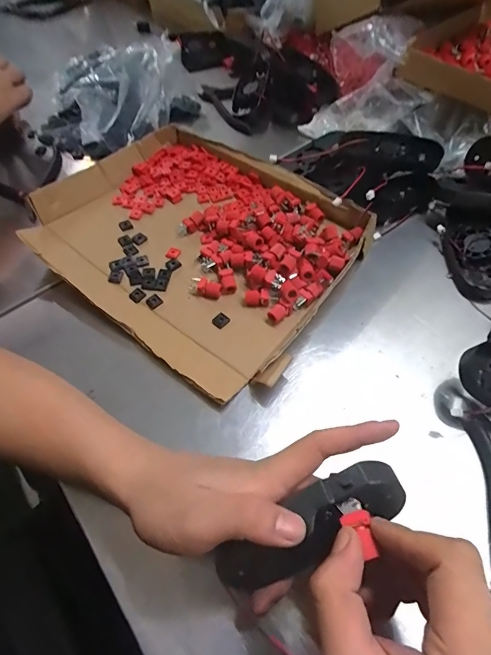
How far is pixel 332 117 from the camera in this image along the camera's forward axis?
1.744 feet

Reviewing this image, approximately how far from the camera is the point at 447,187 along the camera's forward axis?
0.43 metres

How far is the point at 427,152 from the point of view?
0.45m

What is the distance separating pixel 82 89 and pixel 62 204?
10.03 inches

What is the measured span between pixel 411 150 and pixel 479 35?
23.8 cm

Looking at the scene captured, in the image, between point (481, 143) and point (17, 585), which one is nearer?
point (481, 143)

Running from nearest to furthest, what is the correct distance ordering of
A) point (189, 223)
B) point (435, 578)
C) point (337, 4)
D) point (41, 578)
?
point (435, 578), point (189, 223), point (41, 578), point (337, 4)

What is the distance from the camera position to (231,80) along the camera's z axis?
698 millimetres

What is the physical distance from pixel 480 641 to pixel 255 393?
21.7 centimetres

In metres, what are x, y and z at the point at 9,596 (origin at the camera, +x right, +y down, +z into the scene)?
(-0.289, 0.330, 0.478)

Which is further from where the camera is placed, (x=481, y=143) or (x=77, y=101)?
(x=77, y=101)

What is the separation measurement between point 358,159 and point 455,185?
113 millimetres

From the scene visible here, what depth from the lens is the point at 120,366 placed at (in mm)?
359

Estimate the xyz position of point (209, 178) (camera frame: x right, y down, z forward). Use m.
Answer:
(-0.046, -0.191, 0.499)

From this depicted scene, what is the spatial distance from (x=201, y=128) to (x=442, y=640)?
0.67 meters

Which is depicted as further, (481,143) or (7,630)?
(7,630)

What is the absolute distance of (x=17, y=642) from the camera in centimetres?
46.7

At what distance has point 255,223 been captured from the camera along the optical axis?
42.8 cm

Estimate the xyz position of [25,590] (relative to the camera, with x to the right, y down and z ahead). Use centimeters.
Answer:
(-27.6, 32.9, 48.7)

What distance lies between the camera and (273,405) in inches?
13.29

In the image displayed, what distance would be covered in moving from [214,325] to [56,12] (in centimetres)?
109.0

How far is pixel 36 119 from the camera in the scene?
690mm

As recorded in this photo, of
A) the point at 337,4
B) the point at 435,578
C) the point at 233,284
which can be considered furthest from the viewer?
the point at 337,4
